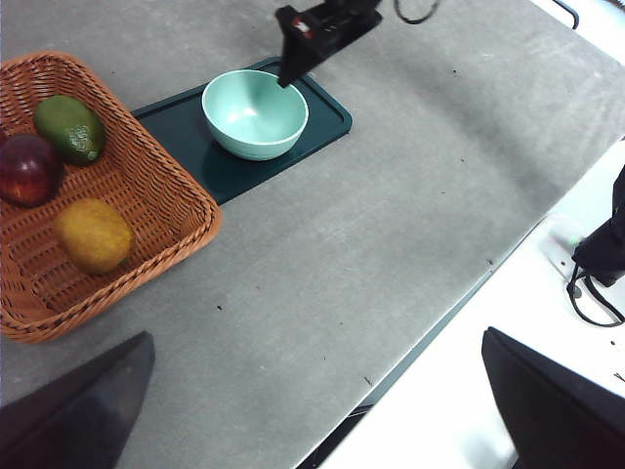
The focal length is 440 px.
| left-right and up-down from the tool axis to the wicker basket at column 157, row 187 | left by 16.4 centimetres, down by 4.0 centimetres |
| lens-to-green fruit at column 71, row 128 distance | 43.4 centimetres |
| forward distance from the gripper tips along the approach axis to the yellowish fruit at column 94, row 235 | 25.6 centimetres |
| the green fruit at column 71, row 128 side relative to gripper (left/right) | left |
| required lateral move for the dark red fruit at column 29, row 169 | left |
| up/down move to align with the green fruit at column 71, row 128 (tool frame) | up by 1.6 centimetres |
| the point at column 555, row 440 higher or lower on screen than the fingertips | lower |
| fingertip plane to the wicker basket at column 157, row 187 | 33.0 centimetres |
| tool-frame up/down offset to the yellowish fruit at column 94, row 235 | down by 6.5 centimetres |
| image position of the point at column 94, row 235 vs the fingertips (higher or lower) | higher |
